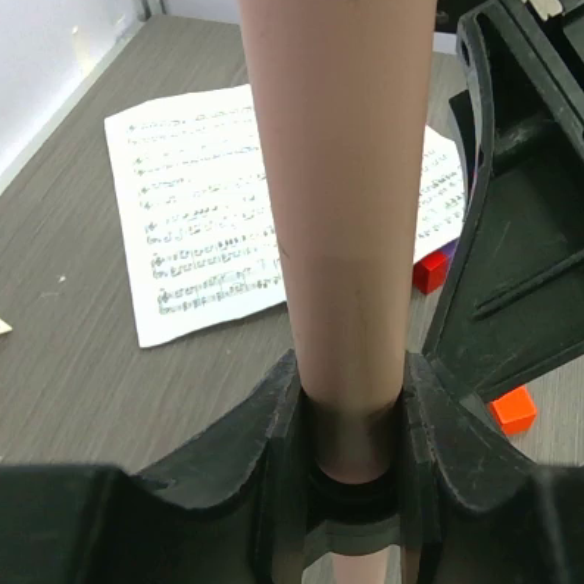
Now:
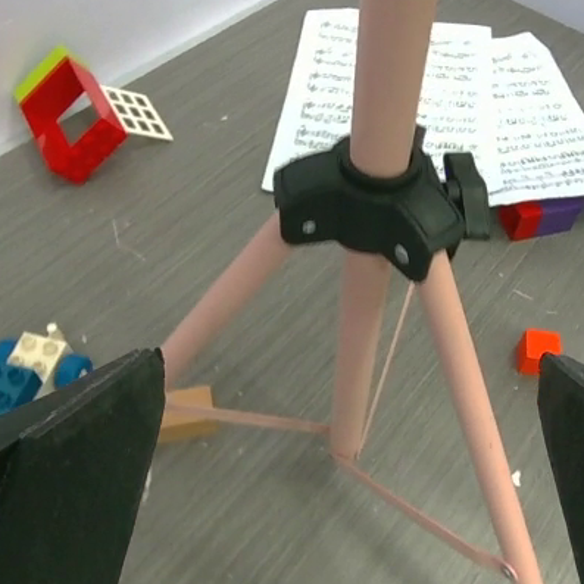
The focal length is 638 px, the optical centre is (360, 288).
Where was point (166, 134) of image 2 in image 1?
[2, 326]
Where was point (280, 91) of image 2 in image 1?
[112, 223]
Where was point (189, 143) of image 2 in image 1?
[32, 325]
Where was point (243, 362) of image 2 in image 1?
hidden
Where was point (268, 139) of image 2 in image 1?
[122, 283]
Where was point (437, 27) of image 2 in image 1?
[249, 89]
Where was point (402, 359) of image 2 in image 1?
hidden
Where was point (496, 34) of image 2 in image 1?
hidden
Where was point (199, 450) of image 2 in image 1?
out of view
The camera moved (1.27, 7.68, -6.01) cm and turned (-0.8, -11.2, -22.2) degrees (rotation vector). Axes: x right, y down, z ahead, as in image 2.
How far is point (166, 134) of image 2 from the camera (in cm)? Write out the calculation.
Match in image 1: (2, 326)
Lens distortion: small
Corrected for the turn = (2, 326) rotated by (0.8, 11.2, 22.2) degrees = (161, 210)
Disparity in y = 210 - 134 = 76 px
Pixels from centre = 210 - 288 = -78 px
Depth = (focal length · move down - pixels from centre · move ahead) / disparity = (638 · 7.68 - (-78) · (-6.01)) / 76 = (4899.84 - 468.78) / 76 = 4431.06 / 76 = 58.3 cm
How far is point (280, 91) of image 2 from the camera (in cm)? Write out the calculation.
Match in image 1: (112, 223)
Lens distortion: small
Corrected for the turn = (112, 223) rotated by (0.8, 11.2, 22.2) degrees = (285, 156)
Disparity in y = 156 - 91 = 65 px
Pixels from centre = 156 - 288 = -132 px
Depth = (focal length · move down - pixels from centre · move ahead) / disparity = (638 · 7.68 - (-132) · (-6.01)) / 65 = (4899.84 - 793.32) / 65 = 4106.52 / 65 = 63.2 cm
